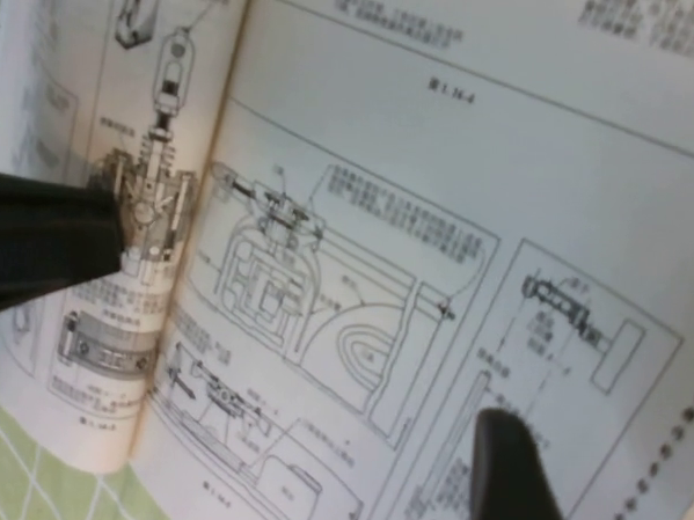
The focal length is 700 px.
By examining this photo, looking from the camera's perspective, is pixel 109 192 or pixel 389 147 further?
pixel 109 192

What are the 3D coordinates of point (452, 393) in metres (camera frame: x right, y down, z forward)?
(0.028, 0.035, 0.183)

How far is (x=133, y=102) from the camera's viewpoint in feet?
0.74

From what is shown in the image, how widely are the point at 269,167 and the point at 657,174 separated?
0.11 metres

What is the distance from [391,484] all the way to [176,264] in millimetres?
108

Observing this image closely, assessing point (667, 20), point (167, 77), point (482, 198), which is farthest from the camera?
point (167, 77)

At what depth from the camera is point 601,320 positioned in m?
0.16

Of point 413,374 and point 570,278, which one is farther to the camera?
point 413,374

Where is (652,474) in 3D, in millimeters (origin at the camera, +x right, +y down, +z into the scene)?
(67, 47, 154)

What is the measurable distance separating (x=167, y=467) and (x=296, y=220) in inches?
4.34

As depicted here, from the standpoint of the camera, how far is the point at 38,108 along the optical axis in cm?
25.0

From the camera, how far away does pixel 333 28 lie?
0.667 ft

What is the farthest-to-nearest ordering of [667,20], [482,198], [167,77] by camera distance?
1. [167,77]
2. [482,198]
3. [667,20]

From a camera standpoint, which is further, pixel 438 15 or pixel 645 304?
pixel 438 15

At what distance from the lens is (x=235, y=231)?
230 mm

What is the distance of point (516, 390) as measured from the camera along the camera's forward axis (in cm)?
17.3

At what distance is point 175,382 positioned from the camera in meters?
0.25

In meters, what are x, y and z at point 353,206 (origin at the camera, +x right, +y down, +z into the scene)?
(0.002, -0.015, 0.200)

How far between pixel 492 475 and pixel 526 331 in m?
0.08

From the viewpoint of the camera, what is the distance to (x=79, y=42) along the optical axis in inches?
9.13

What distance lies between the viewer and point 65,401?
0.861 ft

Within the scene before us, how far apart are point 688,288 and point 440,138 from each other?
6.9 centimetres

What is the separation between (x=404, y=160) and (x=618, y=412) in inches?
3.23
